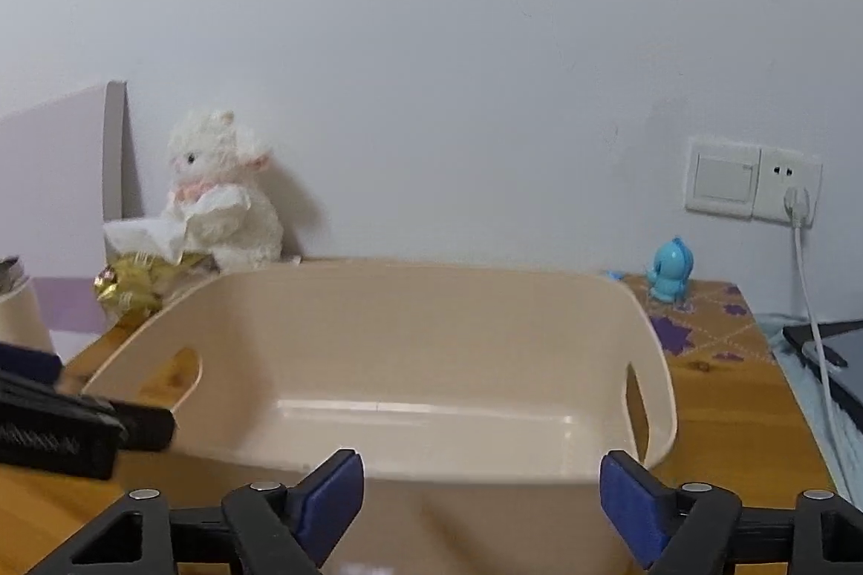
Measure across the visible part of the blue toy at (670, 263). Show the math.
Physical size ≈ 7.5 cm
Edges: (661, 301), (678, 237)
Size in the image = √((678 - 661)² + (301 - 237)²) = 66 px
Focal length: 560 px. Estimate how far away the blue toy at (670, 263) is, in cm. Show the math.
Distance = focal length · physical size / size in the image = 560 · 7.5 / 66 = 63.6 cm
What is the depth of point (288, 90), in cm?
63.4
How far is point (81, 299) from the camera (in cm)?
70.5
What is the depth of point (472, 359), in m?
0.403
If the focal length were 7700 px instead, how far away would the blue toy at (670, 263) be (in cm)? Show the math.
Distance = focal length · physical size / size in the image = 7700 · 7.5 / 66 = 875.0 cm
